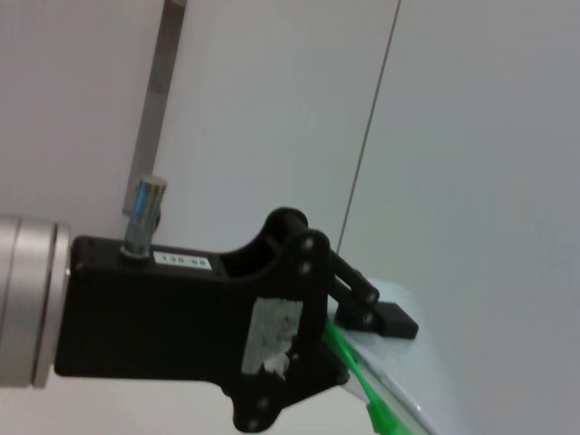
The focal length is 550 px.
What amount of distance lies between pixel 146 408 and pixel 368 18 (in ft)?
1.45

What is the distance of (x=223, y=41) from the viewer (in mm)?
737

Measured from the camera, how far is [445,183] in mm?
530

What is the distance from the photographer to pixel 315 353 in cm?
17.0

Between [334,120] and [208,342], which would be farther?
[334,120]

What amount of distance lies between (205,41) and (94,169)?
237 mm

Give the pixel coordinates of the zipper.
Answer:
(350,362)

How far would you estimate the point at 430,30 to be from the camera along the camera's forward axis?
0.54 metres

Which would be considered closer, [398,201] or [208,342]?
[208,342]

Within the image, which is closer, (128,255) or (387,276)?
(128,255)

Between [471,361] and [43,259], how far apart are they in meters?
0.46

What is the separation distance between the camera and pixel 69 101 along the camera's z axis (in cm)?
72.5

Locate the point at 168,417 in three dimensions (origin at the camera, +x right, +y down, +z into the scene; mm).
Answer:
(-104, 160, 446)

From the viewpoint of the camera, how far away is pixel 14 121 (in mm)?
694

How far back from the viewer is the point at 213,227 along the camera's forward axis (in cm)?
76.0

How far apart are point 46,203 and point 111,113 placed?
151mm

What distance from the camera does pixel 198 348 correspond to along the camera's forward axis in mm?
157

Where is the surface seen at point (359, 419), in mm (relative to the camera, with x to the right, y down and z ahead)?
(58, 186, 513)
